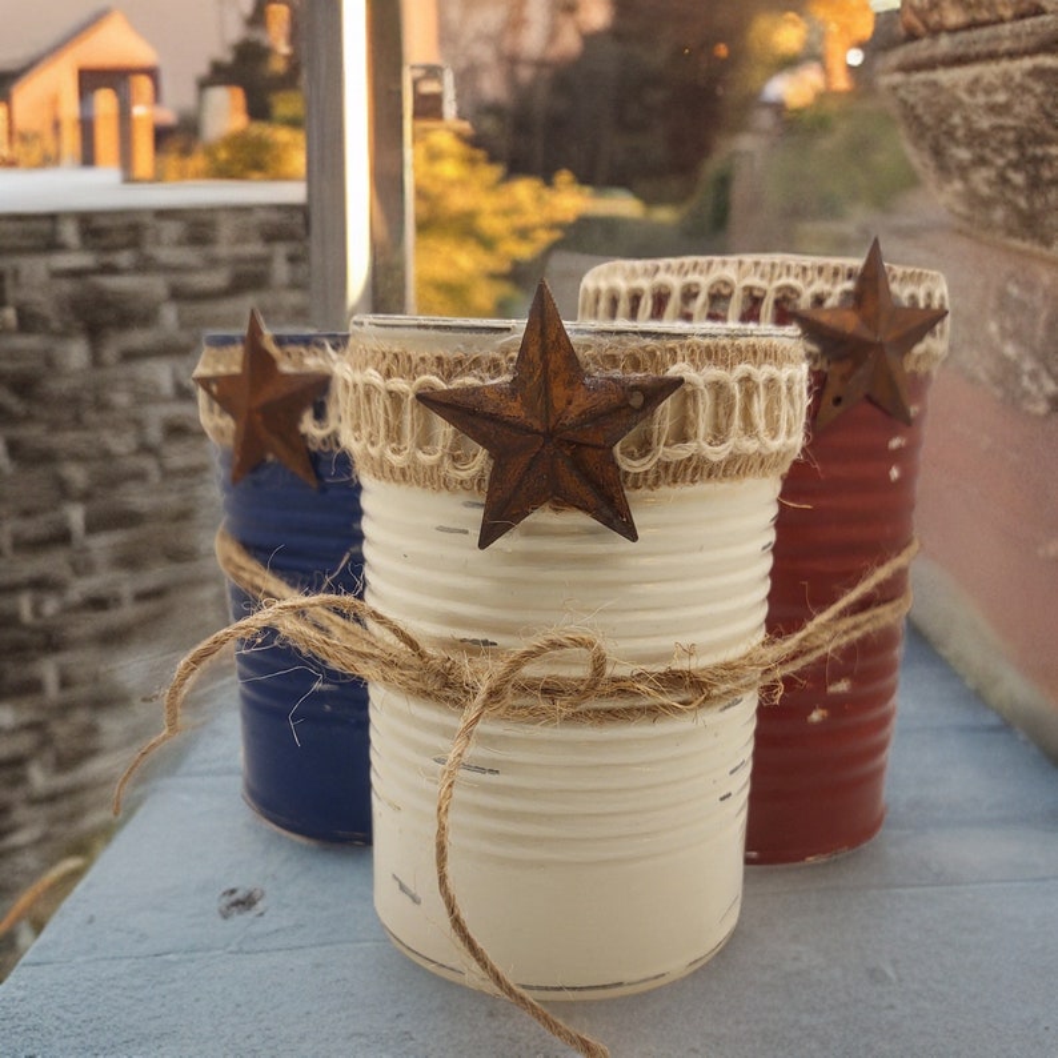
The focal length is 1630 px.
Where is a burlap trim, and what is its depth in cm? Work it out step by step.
Location: (660, 451)
Edge pixels: (344, 411), (804, 403)
Apparent span = sqrt((804 - 344)^2 + (411 - 403)^2) = 460 px
Physical span ≈ 7.5 cm
Distance from the camera = focal length * physical span / apparent span = 1630 * 7.5 / 460 = 26.6 cm
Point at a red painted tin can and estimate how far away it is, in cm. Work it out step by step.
Location: (814, 542)
Edge pixels: (772, 255), (852, 846)
Apparent span = sqrt((852 - 772)^2 + (846 - 255)^2) = 596 px
Physical span ≈ 12.3 cm
Distance from the camera = focal length * physical span / apparent span = 1630 * 12.3 / 596 = 33.6 cm
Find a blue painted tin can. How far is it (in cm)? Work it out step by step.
Location: (272, 672)
Edge pixels: (272, 336), (320, 840)
Apparent span = sqrt((320 - 272)^2 + (840 - 336)^2) = 506 px
Physical span ≈ 10.8 cm
Distance from the camera = focal length * physical span / apparent span = 1630 * 10.8 / 506 = 34.8 cm
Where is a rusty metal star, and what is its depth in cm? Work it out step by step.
Location: (550, 429)
Edge pixels: (545, 285), (550, 501)
Apparent span = sqrt((550 - 545)^2 + (501 - 285)^2) = 216 px
Physical span ≈ 3.3 cm
Distance from the camera = focal length * physical span / apparent span = 1630 * 3.3 / 216 = 24.9 cm
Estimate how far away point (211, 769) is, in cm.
41.0
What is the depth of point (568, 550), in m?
0.27
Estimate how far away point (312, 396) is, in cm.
33.1
